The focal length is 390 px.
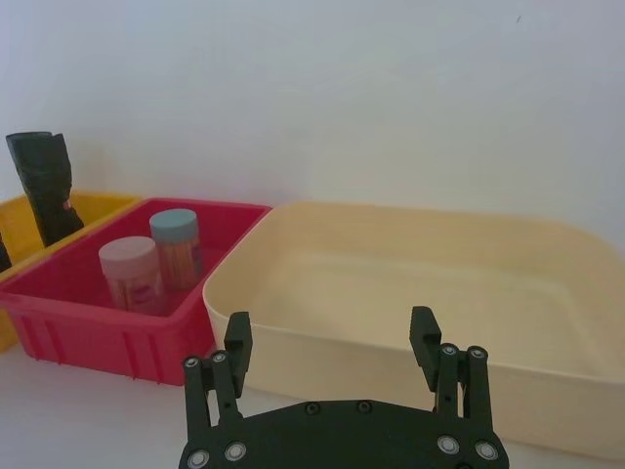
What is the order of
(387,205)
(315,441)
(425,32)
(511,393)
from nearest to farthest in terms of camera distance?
(315,441)
(511,393)
(425,32)
(387,205)

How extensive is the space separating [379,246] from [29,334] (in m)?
0.362

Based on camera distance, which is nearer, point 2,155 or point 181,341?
point 181,341

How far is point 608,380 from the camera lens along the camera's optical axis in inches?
8.30

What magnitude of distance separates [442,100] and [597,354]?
280 mm

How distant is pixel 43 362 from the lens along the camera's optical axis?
33.8 cm

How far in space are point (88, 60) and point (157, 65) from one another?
9.7 centimetres

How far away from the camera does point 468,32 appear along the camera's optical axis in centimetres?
37.2

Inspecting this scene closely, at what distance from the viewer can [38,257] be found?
360 millimetres

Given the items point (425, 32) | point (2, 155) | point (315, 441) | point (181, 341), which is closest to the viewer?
point (315, 441)

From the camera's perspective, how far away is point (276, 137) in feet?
1.567

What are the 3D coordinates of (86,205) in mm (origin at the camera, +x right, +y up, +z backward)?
(-311, 39, -519)

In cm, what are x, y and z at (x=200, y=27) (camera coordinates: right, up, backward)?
(-13.0, 23.7, -43.6)

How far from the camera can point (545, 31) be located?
1.162 feet

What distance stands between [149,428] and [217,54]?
15.42 inches

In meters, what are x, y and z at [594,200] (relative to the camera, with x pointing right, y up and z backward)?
(0.300, 0.036, -0.407)

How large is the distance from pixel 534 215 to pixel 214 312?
363mm

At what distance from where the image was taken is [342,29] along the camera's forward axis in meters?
0.402

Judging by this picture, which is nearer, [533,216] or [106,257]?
[106,257]

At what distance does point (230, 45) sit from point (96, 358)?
354 millimetres

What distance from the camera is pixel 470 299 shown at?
1.330 feet

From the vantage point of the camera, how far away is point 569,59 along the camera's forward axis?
0.358 m

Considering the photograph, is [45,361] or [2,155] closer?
[45,361]
